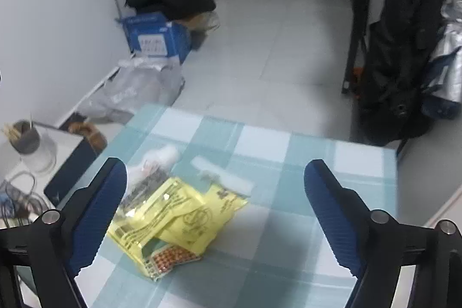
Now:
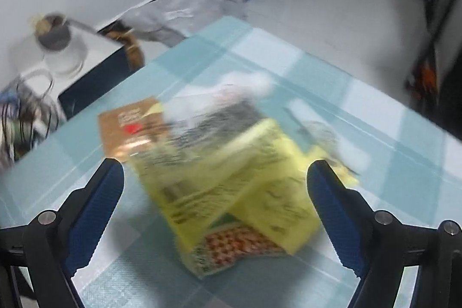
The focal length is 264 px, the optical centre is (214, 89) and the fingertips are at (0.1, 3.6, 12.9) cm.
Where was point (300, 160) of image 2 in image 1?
[200, 198]
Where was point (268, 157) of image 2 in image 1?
[176, 201]
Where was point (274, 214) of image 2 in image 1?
[188, 234]
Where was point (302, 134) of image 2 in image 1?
[204, 180]
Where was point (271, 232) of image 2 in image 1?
[186, 245]
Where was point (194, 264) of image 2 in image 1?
[148, 273]
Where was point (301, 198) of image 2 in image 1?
[205, 221]
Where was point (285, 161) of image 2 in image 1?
[189, 201]
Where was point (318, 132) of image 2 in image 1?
[212, 177]
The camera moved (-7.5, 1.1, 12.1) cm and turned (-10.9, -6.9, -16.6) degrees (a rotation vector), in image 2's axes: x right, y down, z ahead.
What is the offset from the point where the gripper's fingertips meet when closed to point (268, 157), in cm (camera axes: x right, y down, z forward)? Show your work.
In image 1: (176, 201)
Lens distortion: too large to triangulate
Depth by eye ~ 18.5 cm
Right of the camera ~ 3.9 cm
Down from the camera ~ 4.9 cm
Offset = (right, down, depth) - fingertips = (3.9, 4.9, 18.5) - (0.1, 3.6, 12.9) = (3.8, 1.3, 5.6) cm
Between the fingers? no
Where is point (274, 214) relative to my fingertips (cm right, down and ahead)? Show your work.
In image 1: (188, 234)
Lens distortion: too large to triangulate
Depth by eye ~ 16.7 cm
Right of the camera ~ 4.2 cm
Down from the camera ~ 8.8 cm
Offset = (right, down, depth) - fingertips = (4.2, 8.8, 16.7) - (0.1, 3.6, 12.9) = (4.1, 5.2, 3.8) cm
Between the fingers? no
